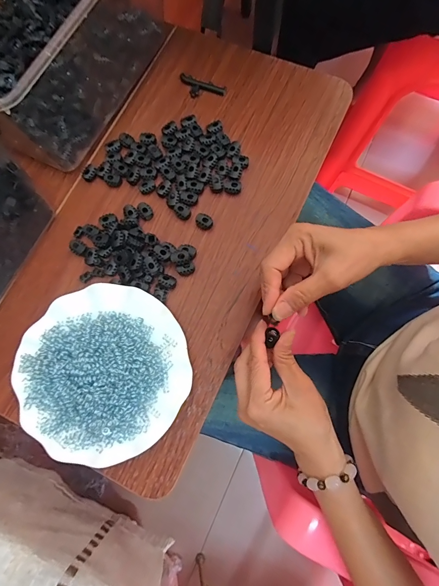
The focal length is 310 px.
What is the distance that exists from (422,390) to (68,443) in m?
0.336

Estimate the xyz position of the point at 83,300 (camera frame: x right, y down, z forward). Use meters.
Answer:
(-0.155, 0.008, 0.351)

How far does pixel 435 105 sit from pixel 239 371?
1080mm

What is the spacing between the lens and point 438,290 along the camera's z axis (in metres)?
0.472

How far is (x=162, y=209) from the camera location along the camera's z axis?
400 millimetres

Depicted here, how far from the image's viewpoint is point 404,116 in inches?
38.28

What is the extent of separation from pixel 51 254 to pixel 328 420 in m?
0.370

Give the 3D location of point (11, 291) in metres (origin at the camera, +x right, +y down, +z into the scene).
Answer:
(-0.257, -0.002, 0.383)

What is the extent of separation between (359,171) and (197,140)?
1.866 feet

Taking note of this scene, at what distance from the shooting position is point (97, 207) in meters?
0.405

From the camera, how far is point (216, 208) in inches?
15.67

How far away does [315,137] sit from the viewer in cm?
41.4

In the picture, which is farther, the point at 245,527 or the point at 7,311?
the point at 245,527

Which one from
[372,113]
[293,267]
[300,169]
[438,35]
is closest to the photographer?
[293,267]

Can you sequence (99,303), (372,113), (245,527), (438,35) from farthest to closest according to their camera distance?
(245,527), (372,113), (438,35), (99,303)

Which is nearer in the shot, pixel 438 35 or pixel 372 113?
pixel 438 35

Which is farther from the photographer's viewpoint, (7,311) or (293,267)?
(7,311)

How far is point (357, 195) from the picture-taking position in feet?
2.963

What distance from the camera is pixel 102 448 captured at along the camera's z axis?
313mm

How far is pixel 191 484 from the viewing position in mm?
839

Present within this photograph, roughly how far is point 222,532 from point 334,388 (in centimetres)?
57.2

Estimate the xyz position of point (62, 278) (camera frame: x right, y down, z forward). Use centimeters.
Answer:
(-19.3, -1.8, 38.1)

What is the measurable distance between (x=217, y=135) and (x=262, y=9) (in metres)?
0.169
